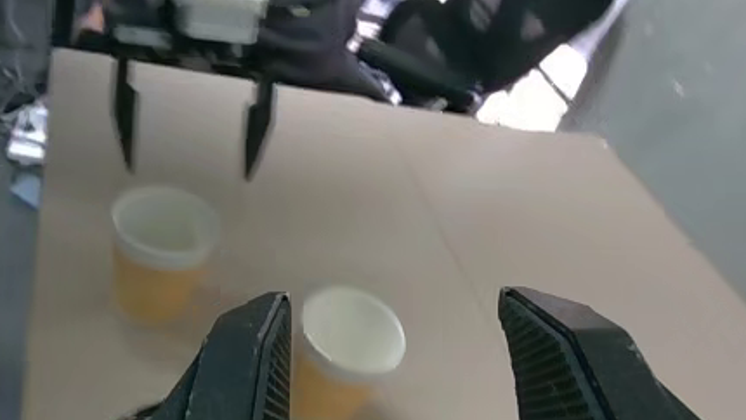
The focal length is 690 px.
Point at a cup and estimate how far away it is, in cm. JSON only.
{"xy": [167, 229], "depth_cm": 48.8}
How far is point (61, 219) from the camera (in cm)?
55.1
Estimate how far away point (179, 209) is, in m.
0.48
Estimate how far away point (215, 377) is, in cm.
7.5
